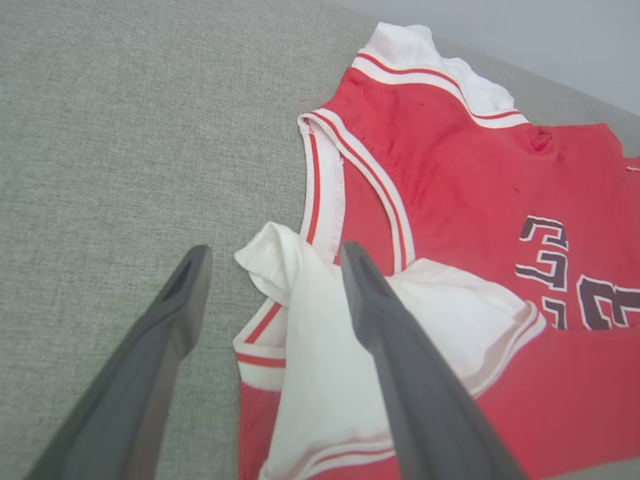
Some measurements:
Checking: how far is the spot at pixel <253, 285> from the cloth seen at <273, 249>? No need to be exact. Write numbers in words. Two centimetres.
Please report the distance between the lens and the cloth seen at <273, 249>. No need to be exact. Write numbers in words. Sixteen centimetres.
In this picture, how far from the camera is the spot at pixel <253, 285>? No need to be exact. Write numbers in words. Sixteen centimetres.
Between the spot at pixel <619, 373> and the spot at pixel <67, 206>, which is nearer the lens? The spot at pixel <67, 206>.
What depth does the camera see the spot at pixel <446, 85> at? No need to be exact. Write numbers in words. Twenty-four centimetres.
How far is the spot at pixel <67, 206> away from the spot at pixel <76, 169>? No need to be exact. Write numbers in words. Two centimetres.
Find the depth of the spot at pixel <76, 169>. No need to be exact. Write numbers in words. Fifteen centimetres.
